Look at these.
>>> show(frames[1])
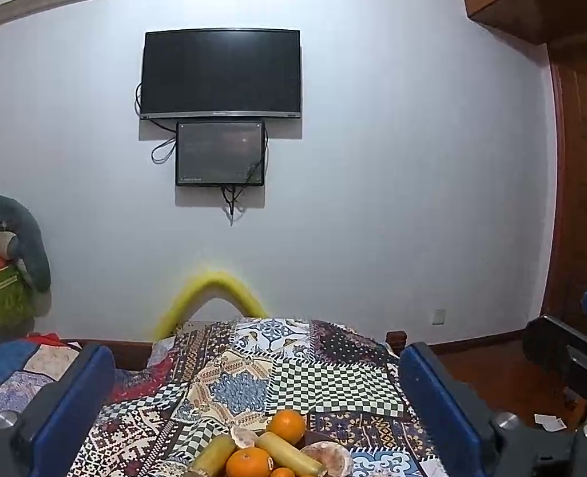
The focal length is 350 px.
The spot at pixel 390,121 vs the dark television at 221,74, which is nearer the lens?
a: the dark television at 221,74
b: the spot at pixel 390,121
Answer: a
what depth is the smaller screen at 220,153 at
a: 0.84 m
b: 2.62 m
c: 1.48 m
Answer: c
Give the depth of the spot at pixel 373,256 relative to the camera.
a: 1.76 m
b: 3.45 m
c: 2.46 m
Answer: a
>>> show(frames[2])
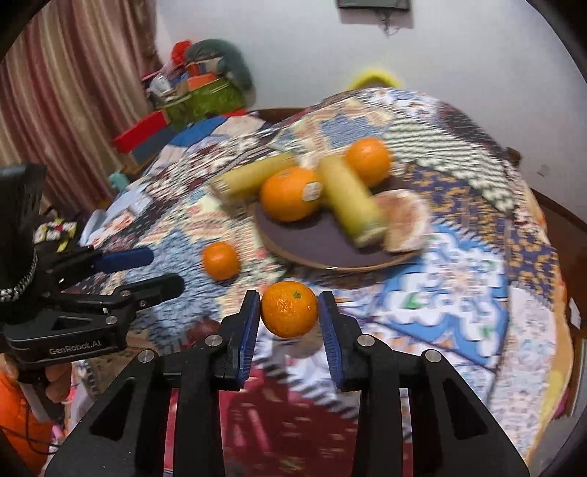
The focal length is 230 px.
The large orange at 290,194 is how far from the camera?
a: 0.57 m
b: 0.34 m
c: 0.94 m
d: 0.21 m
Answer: d
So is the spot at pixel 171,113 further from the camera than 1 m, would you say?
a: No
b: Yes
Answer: b
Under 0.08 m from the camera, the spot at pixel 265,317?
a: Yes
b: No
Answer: b
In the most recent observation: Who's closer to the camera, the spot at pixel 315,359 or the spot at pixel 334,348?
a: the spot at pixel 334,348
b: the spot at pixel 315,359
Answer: a
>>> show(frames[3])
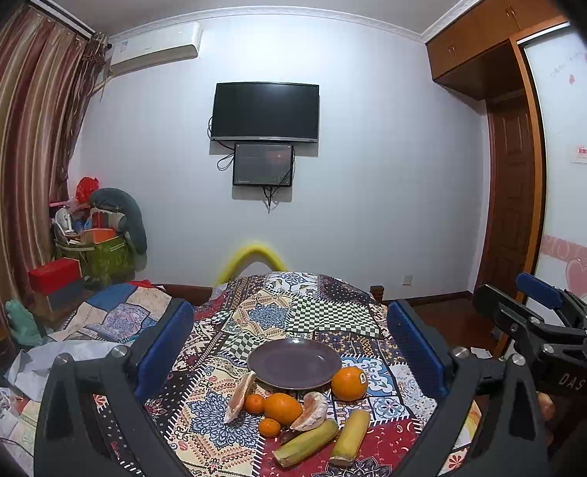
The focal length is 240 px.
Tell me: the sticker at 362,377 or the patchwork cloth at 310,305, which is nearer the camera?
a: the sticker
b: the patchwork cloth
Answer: a
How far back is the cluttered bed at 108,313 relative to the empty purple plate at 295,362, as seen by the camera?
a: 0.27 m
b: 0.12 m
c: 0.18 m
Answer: a
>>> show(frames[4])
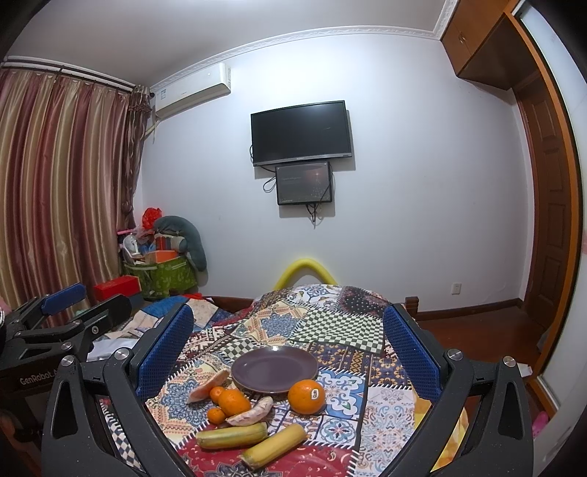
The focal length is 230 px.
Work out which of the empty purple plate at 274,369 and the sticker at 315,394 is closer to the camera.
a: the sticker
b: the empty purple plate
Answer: a
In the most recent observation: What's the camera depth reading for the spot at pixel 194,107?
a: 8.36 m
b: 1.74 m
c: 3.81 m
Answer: b
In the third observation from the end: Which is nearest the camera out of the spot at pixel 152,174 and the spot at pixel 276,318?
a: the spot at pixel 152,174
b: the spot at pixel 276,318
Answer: b
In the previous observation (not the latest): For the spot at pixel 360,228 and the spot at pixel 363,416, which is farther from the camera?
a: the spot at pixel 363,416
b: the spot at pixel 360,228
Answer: b
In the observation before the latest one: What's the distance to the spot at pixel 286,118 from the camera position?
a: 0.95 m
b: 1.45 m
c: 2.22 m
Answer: b
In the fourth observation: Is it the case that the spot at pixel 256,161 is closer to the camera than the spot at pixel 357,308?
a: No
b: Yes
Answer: a
